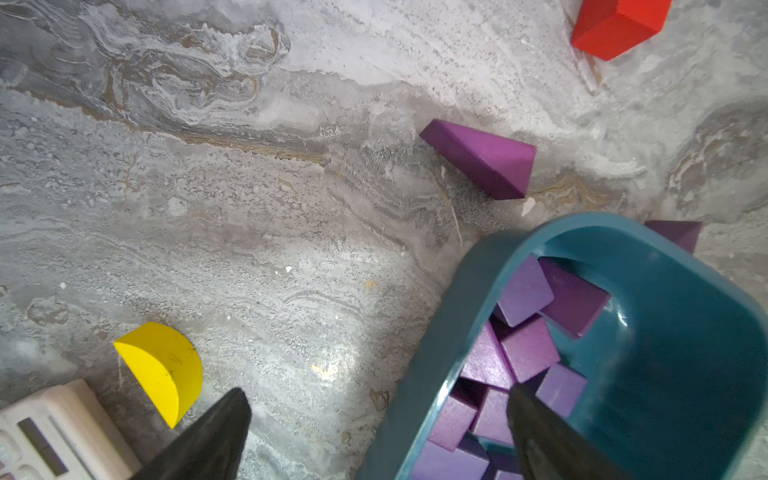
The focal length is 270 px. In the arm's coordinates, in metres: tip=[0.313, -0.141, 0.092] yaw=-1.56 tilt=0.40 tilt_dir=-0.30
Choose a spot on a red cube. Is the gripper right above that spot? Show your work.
Red cube: at (617, 24)
Spot straight below the gripper: (362, 317)
Offset right in the image ≈ 0.136 m
Offset up in the image ≈ 0.155 m
Image right, in the arm's axes = (cos(yaw), sin(yaw)) = (cos(-1.56), sin(-1.56)) = (0.011, -1.000)
Image up, in the arm's axes = (-sin(yaw), cos(yaw)) = (1.000, 0.011)
Move = offset right * image right + offset up * image up = 0.136 * (0.011, -1.000) + 0.155 * (1.000, 0.011) = (0.156, -0.134) m
New position = tip + move = (0.313, -0.141) + (0.156, -0.134) = (0.469, -0.275) m
Length of the move = sqrt(0.156^2 + (-0.134)^2) = 0.206 m
Lined up (within 0.02 m)? 0.206 >= 0.02, so no
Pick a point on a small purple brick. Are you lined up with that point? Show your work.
Small purple brick: at (492, 159)
Spot straight below the gripper: (362, 317)
Offset right in the image ≈ 0.066 m
Offset up in the image ≈ 0.087 m
Image right, in the arm's axes = (cos(yaw), sin(yaw)) = (cos(-1.56), sin(-1.56)) = (0.011, -1.000)
Image up, in the arm's axes = (-sin(yaw), cos(yaw)) = (1.000, 0.011)
Move = offset right * image right + offset up * image up = 0.066 * (0.011, -1.000) + 0.087 * (1.000, 0.011) = (0.088, -0.065) m
New position = tip + move = (0.313, -0.141) + (0.088, -0.065) = (0.401, -0.206) m
Length of the move = sqrt(0.088^2 + (-0.065)^2) = 0.109 m
Lined up (within 0.02 m)? 0.109 >= 0.02, so no
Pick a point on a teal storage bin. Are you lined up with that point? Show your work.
Teal storage bin: at (670, 355)
Spot straight below the gripper: (362, 317)
Offset right in the image ≈ 0.188 m
Offset up in the image ≈ -0.020 m
Image right, in the arm's axes = (cos(yaw), sin(yaw)) = (cos(-1.56), sin(-1.56)) = (0.011, -1.000)
Image up, in the arm's axes = (-sin(yaw), cos(yaw)) = (1.000, 0.011)
Move = offset right * image right + offset up * image up = 0.188 * (0.011, -1.000) + (-0.020) * (1.000, 0.011) = (-0.018, -0.188) m
New position = tip + move = (0.313, -0.141) + (-0.018, -0.188) = (0.295, -0.329) m
Length of the move = sqrt((-0.018)^2 + (-0.188)^2) = 0.189 m
Lined up (within 0.02 m)? 0.189 >= 0.02, so no
